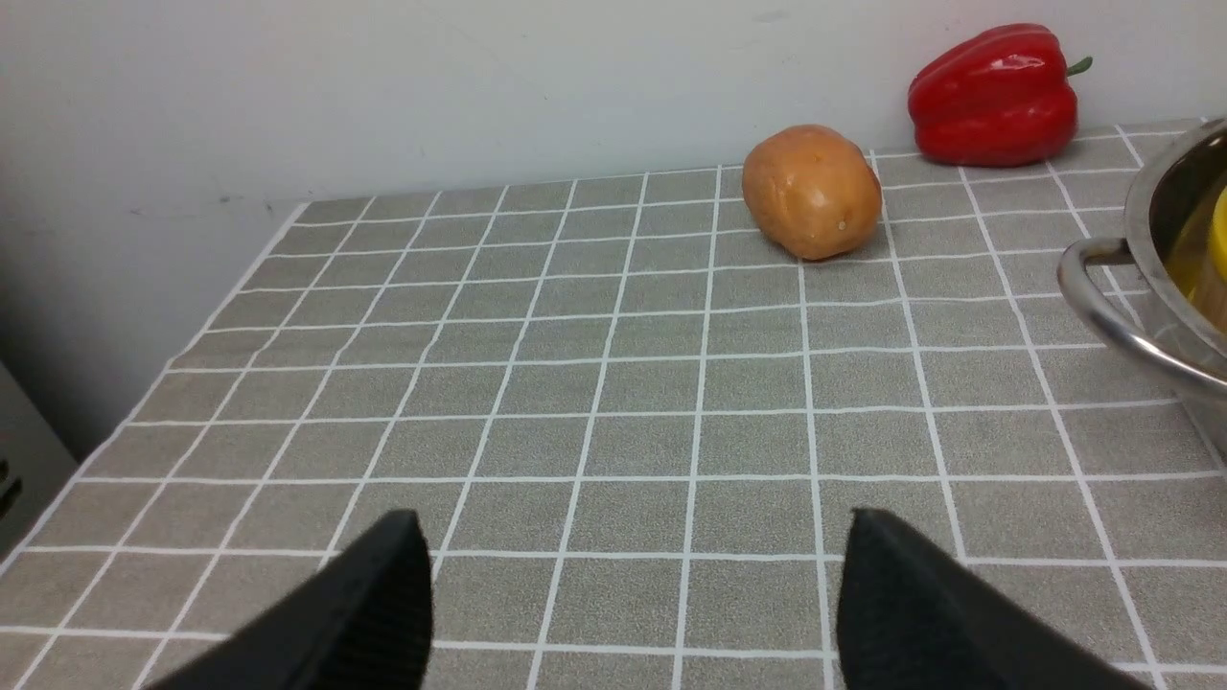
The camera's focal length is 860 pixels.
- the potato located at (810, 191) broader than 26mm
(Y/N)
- Y
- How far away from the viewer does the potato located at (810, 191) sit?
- approximately 42.6cm
